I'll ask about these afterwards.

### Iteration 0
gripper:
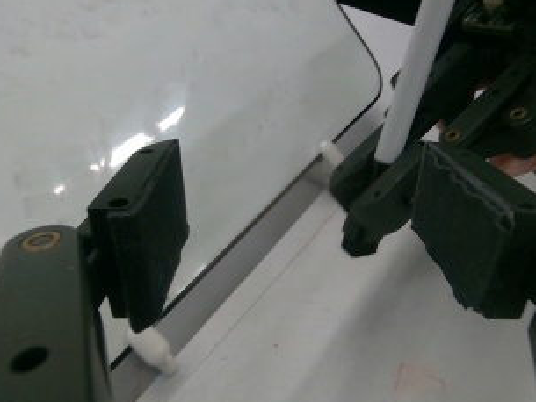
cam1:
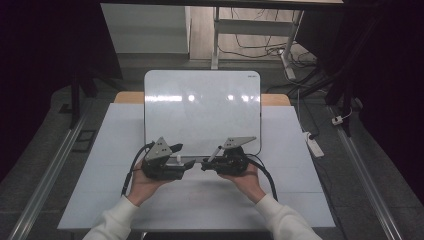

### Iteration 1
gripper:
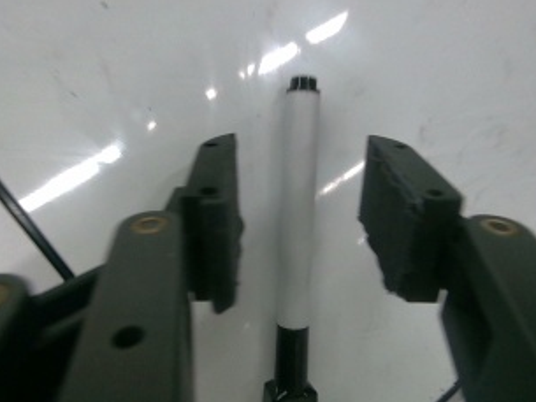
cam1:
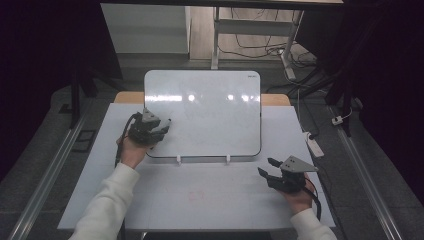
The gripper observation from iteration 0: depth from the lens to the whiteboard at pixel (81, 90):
19.6 centimetres
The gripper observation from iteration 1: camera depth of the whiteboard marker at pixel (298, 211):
11.8 centimetres
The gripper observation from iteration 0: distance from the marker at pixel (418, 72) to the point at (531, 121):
4.3 centimetres
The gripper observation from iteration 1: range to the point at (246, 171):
12.0 centimetres
